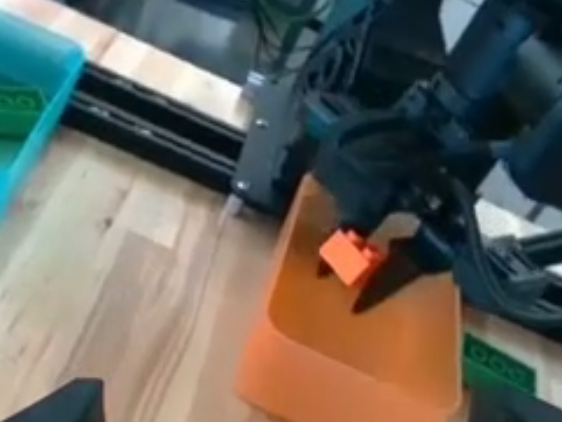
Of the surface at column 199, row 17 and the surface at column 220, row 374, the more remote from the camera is the surface at column 199, row 17.
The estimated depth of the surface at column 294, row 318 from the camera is 529 millimetres.
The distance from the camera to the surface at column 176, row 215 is 565 millimetres.
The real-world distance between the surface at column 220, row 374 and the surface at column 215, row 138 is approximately 243 millimetres.
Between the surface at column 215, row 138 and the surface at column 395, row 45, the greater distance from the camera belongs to the surface at column 215, row 138.
